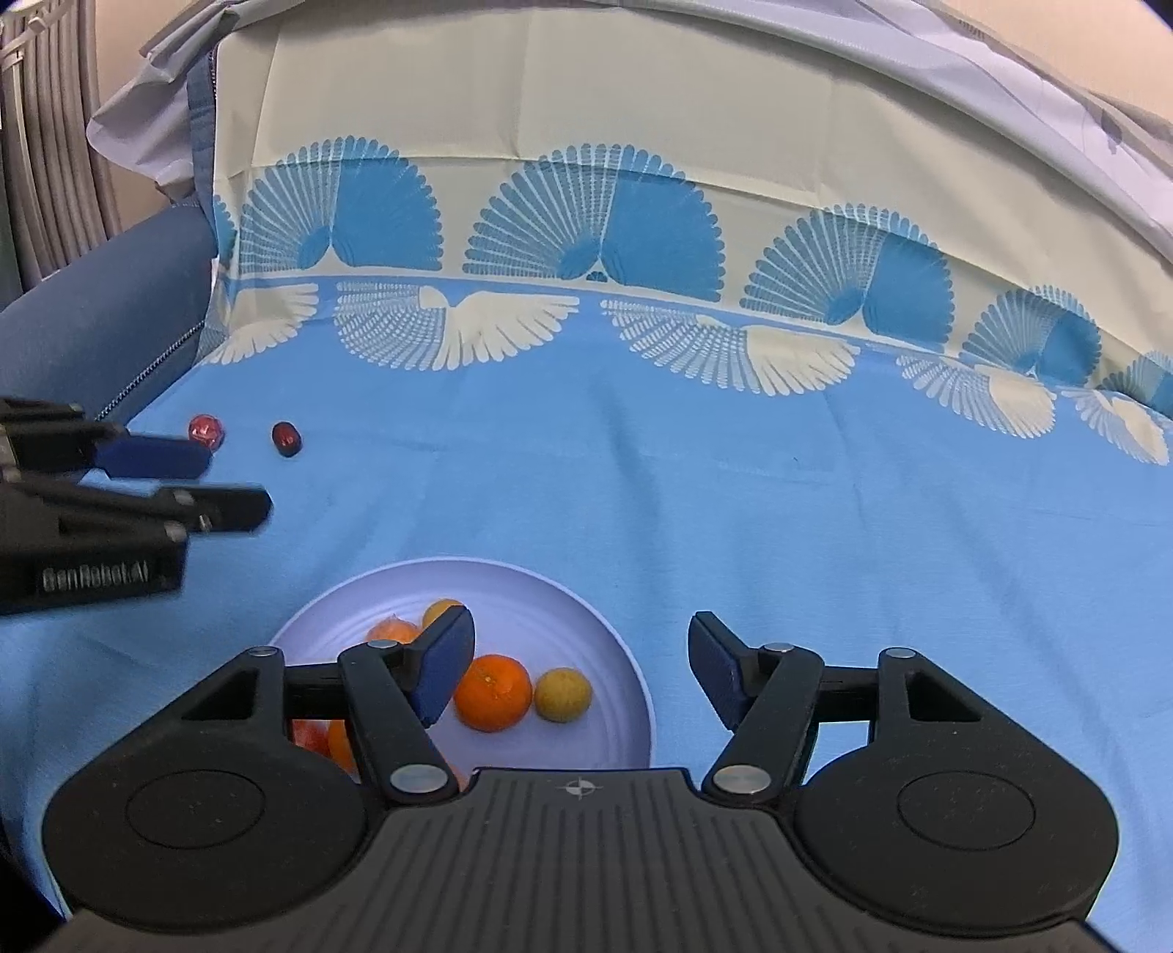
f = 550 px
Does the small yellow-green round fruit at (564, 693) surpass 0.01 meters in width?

Yes

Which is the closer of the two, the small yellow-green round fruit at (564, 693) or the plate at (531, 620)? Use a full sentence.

The small yellow-green round fruit at (564, 693) and the plate at (531, 620) differ in depth, and the closer of them is the small yellow-green round fruit.

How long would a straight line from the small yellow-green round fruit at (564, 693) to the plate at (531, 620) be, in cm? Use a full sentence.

The distance from the small yellow-green round fruit at (564, 693) to the plate at (531, 620) is 5.3 centimeters.

